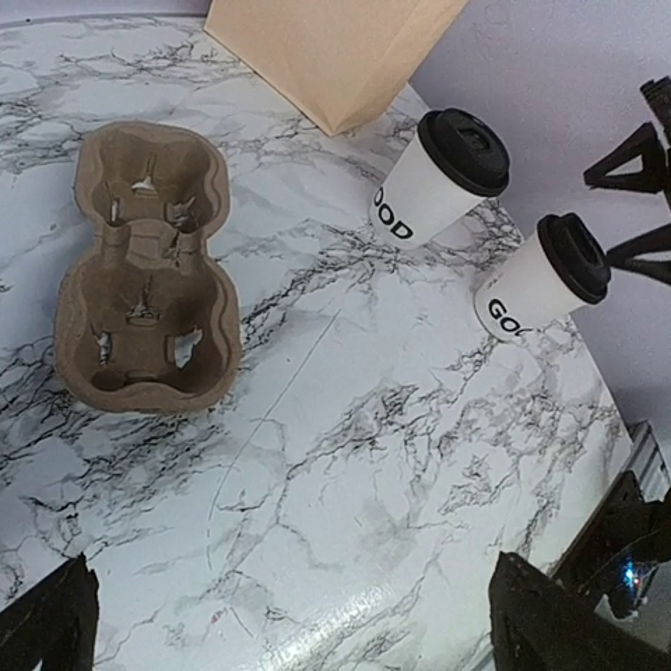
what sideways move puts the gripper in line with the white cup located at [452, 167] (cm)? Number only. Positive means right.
+12
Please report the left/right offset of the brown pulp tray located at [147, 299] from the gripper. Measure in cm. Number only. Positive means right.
-9
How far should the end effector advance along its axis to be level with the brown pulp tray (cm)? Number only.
21
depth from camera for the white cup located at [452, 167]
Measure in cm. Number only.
32
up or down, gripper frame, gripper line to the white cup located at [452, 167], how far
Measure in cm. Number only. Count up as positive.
+7
